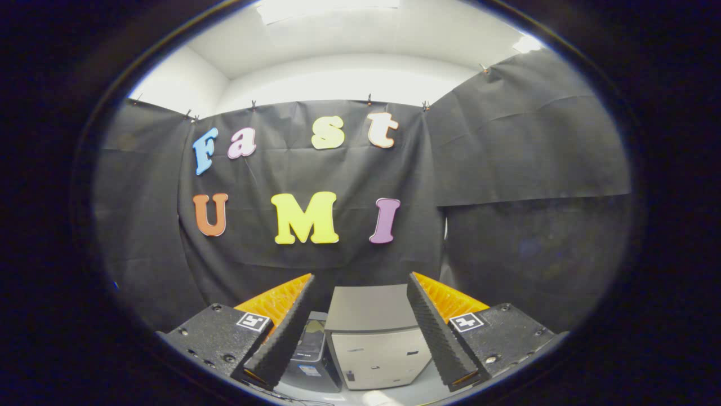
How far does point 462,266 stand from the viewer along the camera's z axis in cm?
65.4

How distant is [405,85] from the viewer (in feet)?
2.350

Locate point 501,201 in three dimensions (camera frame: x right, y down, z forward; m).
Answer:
(0.468, -0.014, 0.495)

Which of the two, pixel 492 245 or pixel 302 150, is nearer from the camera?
pixel 492 245

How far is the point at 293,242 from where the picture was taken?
64.0 centimetres

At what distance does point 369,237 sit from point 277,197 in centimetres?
39.7

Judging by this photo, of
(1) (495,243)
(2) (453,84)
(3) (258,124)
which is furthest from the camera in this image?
(2) (453,84)

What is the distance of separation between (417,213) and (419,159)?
0.871 feet

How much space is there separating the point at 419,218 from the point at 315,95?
78.0 cm

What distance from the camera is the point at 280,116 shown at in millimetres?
632

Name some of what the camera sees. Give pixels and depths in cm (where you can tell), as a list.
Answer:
- black cloth wall [507, 168]: 45.9 cm
- white ceiling [349, 45]

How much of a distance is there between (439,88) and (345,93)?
541mm

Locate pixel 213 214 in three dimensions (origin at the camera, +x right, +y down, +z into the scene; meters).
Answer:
(-0.674, 0.048, 0.585)

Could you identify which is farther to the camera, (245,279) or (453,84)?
(453,84)

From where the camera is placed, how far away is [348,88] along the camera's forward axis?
0.670 metres

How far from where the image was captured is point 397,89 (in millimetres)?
708

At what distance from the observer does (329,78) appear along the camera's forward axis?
0.657m

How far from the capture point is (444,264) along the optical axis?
0.739 m
